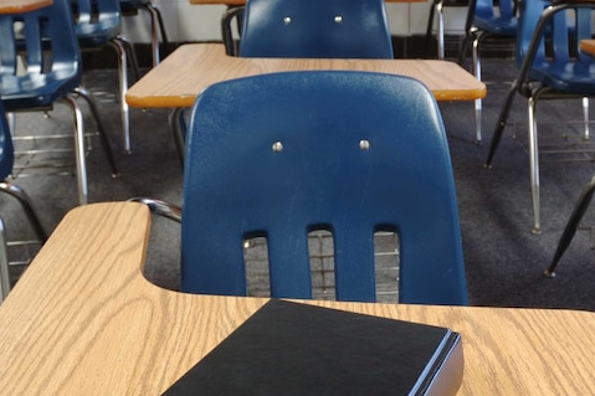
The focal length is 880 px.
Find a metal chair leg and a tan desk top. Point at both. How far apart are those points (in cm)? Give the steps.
Metal chair leg: at (534, 159), depth ≈ 210.0 cm
Tan desk top: at (222, 68), depth ≈ 147.7 cm
Difference in the image plane ≈ 63.1 cm
Depth difference = 210.0 - 147.7 = 62.3 cm
Straight-line distance = sqrt(difference in the image plane^2 + depth difference^2) = sqrt(63.1^2 + 62.3^2) = 88.7 cm
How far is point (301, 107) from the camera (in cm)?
96.8
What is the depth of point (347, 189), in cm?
98.1
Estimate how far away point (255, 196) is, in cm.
97.7
